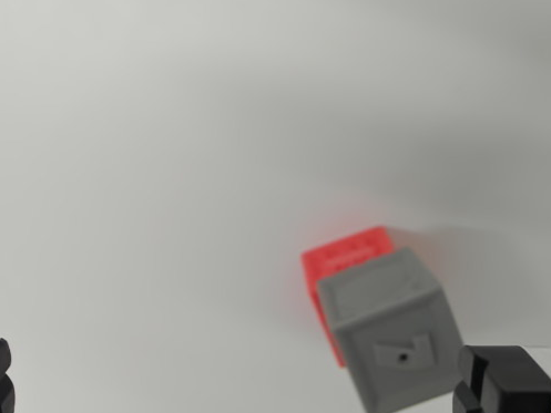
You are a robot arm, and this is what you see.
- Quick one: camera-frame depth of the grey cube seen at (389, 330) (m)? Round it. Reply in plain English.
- From the lens, the grey cube seen at (389, 330) is about 0.26 m away.
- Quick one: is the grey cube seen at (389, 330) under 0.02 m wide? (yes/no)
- No
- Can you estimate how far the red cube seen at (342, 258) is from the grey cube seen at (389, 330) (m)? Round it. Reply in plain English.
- The Euclidean distance from the grey cube seen at (389, 330) to the red cube seen at (342, 258) measures 0.08 m.
